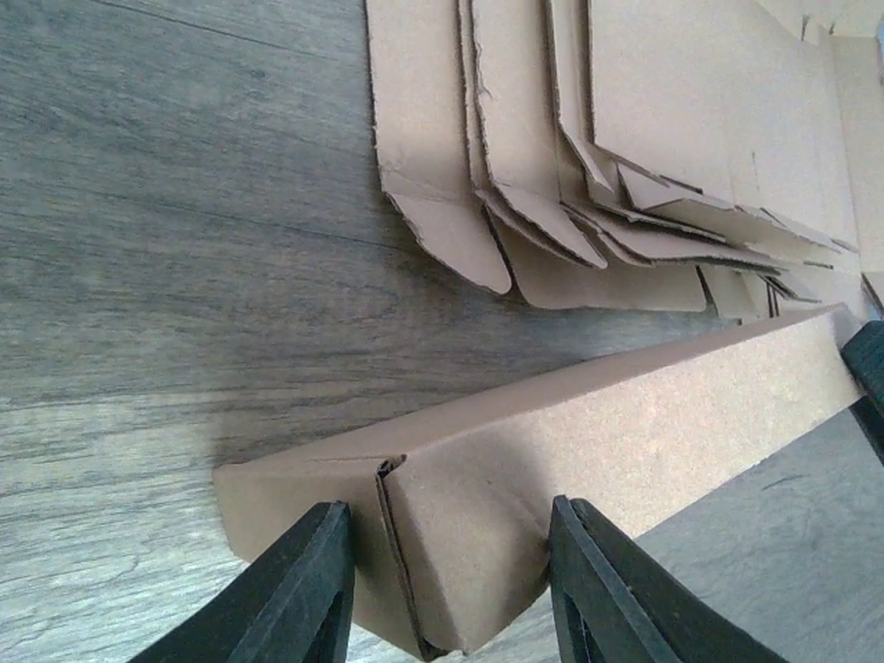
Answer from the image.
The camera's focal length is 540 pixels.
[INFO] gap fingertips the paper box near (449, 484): 1.1 centimeters
